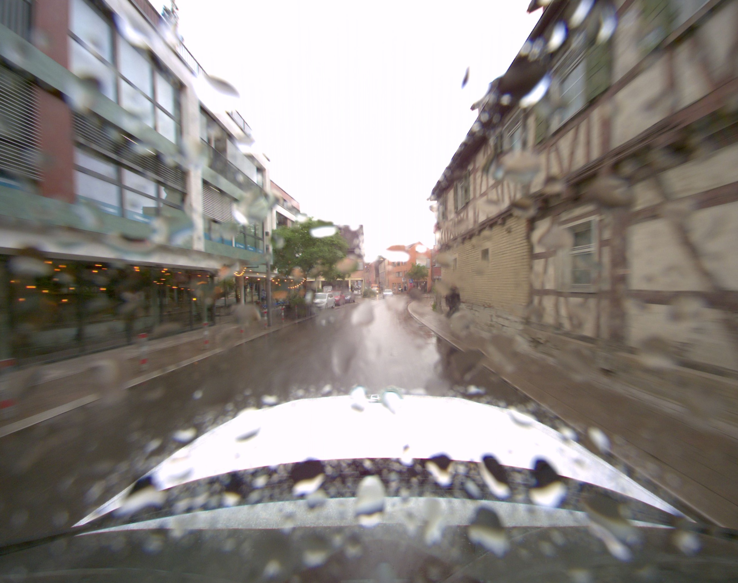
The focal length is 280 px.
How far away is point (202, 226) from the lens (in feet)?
33.9

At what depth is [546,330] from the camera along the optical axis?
601 cm

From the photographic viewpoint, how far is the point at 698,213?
10.6 feet

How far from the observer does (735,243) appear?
9.54 ft

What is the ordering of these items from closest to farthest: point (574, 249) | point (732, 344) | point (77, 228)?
point (732, 344)
point (574, 249)
point (77, 228)

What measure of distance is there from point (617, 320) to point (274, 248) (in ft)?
57.1

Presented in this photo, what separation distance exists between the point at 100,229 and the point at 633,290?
10.6 m

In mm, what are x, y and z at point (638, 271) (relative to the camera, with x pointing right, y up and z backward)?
(3797, 264, -3971)

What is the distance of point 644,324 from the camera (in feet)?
12.7

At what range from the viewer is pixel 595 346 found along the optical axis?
183 inches

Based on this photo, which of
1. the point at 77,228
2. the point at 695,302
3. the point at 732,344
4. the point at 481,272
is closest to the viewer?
the point at 732,344

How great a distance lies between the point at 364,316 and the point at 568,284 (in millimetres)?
11742

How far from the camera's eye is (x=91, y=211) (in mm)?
6305

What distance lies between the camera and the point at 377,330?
10570mm

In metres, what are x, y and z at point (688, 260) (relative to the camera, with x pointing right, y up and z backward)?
(3.81, 0.35, -3.35)

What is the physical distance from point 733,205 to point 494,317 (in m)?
6.00

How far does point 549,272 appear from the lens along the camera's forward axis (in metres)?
6.03

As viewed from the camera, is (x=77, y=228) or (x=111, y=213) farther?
(x=111, y=213)

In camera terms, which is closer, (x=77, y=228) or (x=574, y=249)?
(x=574, y=249)

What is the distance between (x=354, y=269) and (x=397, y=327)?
41338 millimetres

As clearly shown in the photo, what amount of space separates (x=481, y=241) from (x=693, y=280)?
21.5 ft

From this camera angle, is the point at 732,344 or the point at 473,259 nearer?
the point at 732,344

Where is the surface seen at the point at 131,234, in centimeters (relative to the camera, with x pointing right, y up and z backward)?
(-644, 144, -734)
